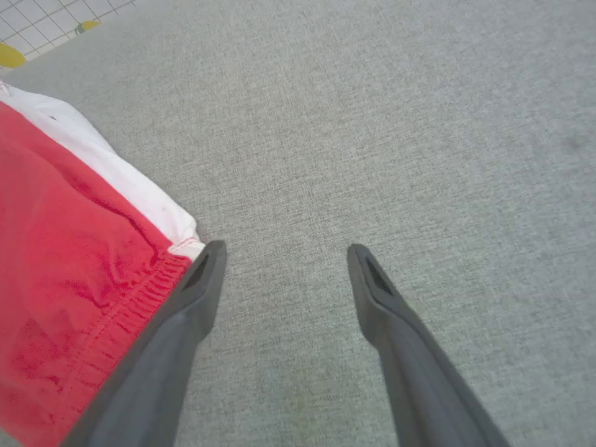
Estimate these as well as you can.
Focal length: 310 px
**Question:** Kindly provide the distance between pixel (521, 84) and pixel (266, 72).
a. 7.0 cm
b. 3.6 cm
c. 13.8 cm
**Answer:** c. 13.8 cm

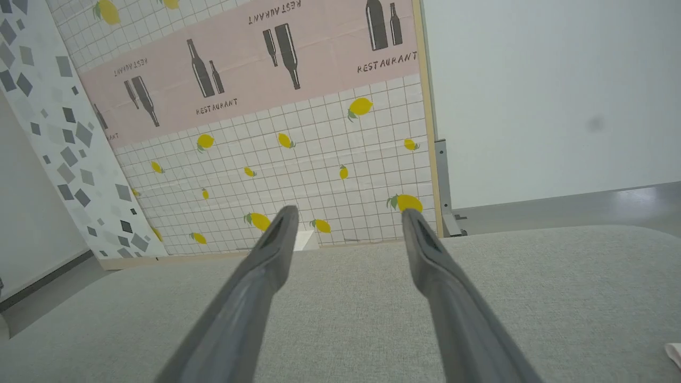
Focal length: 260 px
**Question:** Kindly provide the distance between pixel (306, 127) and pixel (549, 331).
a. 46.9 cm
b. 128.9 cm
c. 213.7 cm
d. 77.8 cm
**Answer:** d. 77.8 cm

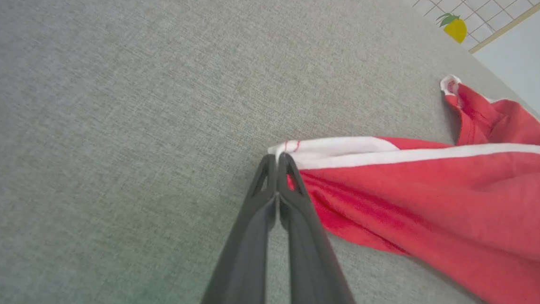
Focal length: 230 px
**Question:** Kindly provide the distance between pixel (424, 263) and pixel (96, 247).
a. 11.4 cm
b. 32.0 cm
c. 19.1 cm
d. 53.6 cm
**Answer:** c. 19.1 cm

